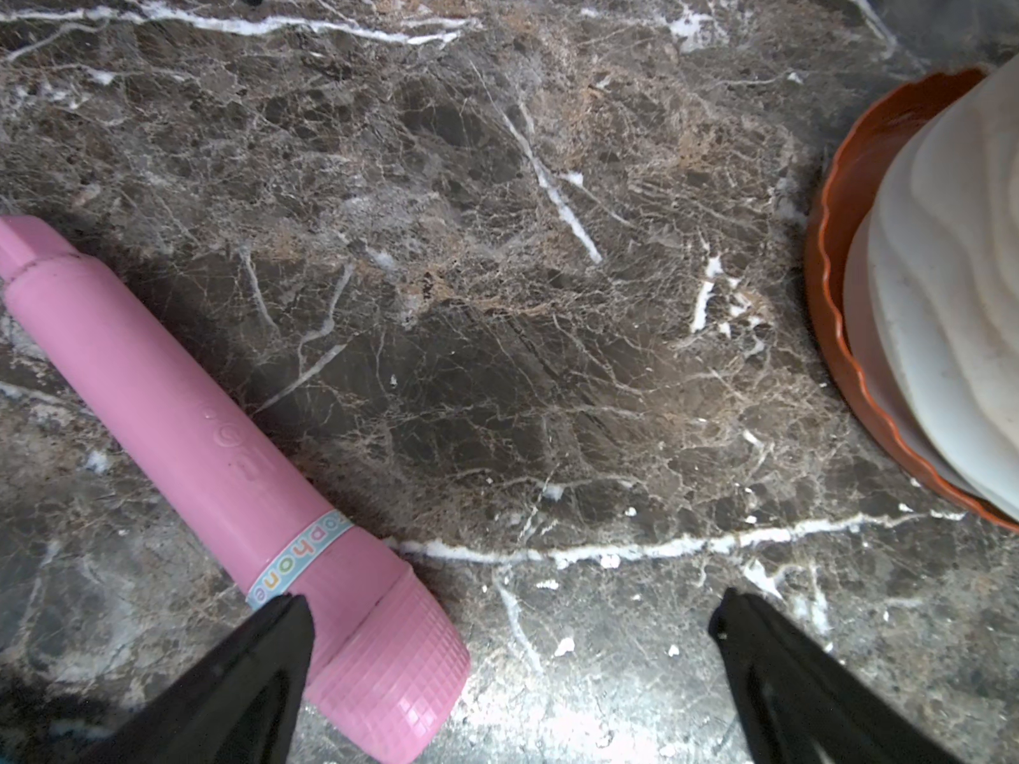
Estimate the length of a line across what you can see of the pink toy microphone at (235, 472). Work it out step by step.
Real size: about 22.2 cm
Endpoints: (43, 221), (435, 734)
Size in pixels = sqrt((435 - 43)^2 + (734 - 221)^2) = 646 px
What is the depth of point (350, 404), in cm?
18.0
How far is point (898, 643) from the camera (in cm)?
18.6
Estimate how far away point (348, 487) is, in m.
0.174
